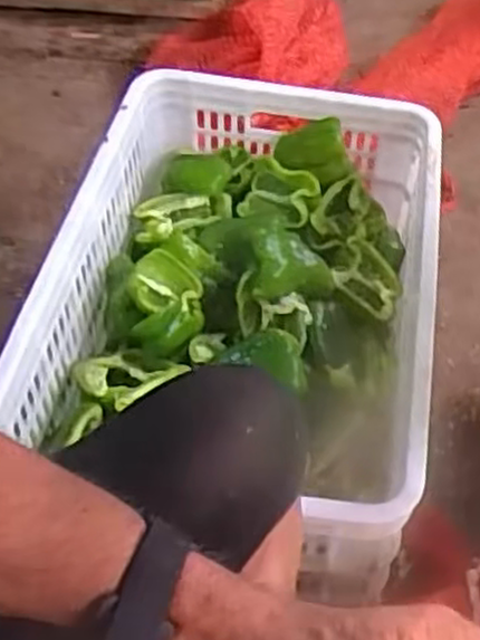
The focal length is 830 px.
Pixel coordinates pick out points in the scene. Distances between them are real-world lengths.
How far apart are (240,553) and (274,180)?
0.572 meters

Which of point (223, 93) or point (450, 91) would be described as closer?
point (223, 93)

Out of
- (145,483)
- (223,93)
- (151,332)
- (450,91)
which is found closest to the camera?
(145,483)

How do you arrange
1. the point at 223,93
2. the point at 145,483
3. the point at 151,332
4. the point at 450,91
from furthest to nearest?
the point at 450,91 > the point at 223,93 > the point at 151,332 > the point at 145,483

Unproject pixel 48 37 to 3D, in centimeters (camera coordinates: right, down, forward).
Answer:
(-29.9, -45.0, 133.5)

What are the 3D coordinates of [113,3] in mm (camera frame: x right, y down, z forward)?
(-190, -483, 1266)

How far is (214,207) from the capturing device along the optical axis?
935 millimetres

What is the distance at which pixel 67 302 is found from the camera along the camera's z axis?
0.804m

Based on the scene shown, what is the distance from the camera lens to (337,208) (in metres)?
0.940

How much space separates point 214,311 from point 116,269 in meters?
0.118

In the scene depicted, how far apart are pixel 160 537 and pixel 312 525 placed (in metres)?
0.268

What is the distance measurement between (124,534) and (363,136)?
0.661 meters

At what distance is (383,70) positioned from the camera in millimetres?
1283

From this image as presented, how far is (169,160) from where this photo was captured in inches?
38.42

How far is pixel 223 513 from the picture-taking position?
0.445 metres

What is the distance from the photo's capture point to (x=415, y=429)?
0.669m

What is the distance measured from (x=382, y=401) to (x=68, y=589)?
1.531 feet

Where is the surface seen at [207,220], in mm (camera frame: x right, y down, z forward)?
(-34, -110, 909)

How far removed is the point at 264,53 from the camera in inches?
48.90

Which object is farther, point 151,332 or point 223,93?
point 223,93

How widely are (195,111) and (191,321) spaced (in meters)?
0.279

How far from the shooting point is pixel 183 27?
1283mm

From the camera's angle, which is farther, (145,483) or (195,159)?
(195,159)
